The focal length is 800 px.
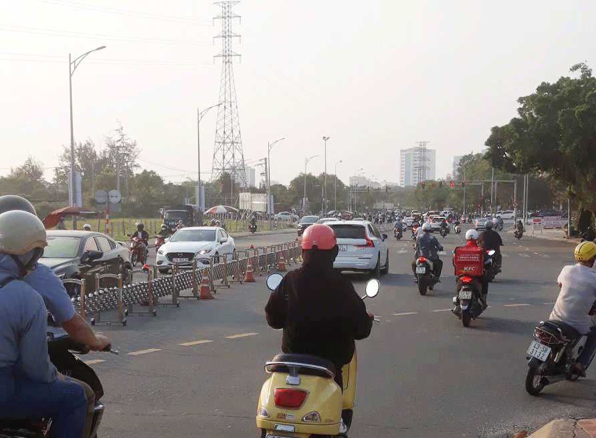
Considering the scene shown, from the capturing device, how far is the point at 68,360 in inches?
185

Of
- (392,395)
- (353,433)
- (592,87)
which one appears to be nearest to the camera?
(353,433)

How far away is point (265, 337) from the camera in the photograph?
1175 cm

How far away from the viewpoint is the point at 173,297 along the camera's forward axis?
1612 cm

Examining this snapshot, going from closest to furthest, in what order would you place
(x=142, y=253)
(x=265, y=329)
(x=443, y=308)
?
(x=265, y=329), (x=443, y=308), (x=142, y=253)

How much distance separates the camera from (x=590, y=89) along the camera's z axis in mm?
48281

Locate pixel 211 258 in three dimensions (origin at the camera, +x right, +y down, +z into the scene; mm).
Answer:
(-2276, 1047, 21223)

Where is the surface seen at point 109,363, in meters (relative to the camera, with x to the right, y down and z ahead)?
(-2.29, 1.76, 9.77)

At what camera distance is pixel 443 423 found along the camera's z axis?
6.97 meters

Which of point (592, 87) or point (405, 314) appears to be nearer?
point (405, 314)

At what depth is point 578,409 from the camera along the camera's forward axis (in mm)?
7415

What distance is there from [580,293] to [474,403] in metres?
1.63

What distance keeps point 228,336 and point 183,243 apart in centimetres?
1218

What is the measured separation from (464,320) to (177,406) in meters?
6.46

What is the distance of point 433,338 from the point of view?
38.3 ft

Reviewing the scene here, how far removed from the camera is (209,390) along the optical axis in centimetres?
822

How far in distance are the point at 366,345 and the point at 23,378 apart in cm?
741

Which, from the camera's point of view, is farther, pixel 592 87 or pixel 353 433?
pixel 592 87

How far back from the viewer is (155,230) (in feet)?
181

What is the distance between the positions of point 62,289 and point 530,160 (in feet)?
160

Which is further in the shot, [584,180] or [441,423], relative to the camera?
[584,180]

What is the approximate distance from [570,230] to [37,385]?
57.8 meters

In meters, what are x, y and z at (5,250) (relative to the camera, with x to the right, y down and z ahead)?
(-1.45, 0.16, 4.03)
